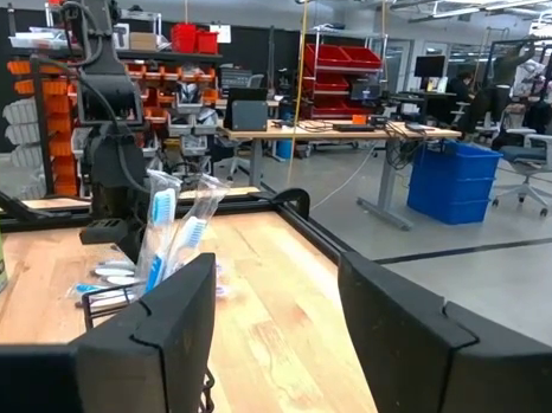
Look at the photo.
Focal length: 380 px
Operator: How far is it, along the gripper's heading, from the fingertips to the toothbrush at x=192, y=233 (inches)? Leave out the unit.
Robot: 7.9
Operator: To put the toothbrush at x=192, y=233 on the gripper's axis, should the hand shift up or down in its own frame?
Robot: down
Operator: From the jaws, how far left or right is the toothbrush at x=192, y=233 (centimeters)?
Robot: left 5.1
